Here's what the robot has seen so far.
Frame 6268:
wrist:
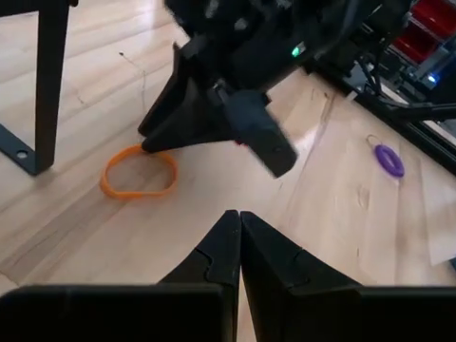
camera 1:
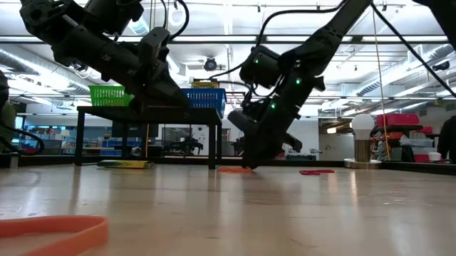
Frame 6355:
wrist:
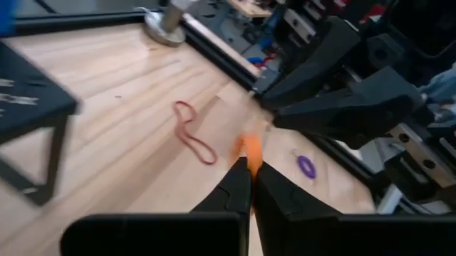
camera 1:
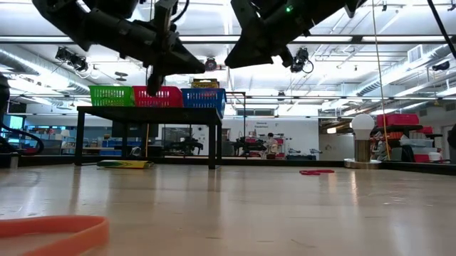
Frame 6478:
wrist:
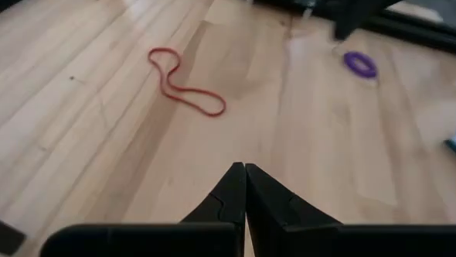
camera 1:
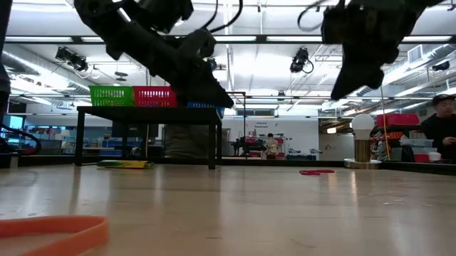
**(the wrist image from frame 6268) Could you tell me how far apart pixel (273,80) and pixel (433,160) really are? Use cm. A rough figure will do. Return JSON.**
{"value_cm": 48}

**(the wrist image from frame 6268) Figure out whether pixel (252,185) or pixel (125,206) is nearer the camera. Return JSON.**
{"value": "pixel (125,206)"}

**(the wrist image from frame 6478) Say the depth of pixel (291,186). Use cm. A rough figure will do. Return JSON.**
{"value_cm": 24}

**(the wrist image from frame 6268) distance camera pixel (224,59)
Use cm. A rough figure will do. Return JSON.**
{"value_cm": 21}

